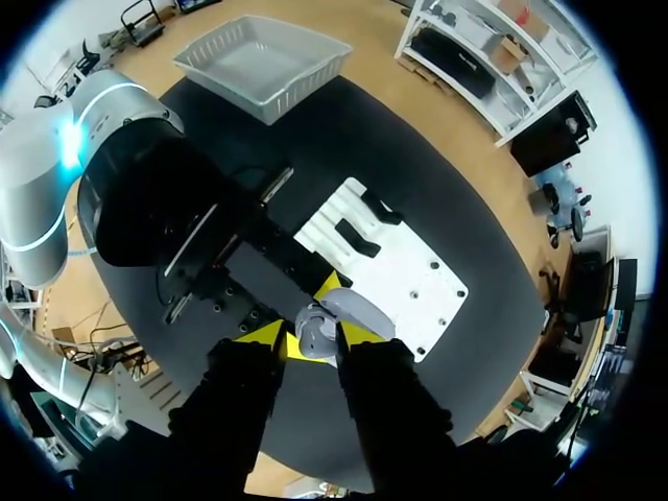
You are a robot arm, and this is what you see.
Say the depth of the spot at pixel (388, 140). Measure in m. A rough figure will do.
Approximately 0.36m.

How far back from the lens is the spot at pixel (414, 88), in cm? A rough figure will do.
128cm, roughly.

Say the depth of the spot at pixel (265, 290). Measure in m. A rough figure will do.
That's 0.31m.

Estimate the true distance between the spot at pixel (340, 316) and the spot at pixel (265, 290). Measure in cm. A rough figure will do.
I get 23cm.

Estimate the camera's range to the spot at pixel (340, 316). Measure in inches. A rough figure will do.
4in, roughly.

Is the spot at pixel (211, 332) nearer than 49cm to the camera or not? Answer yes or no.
Yes.

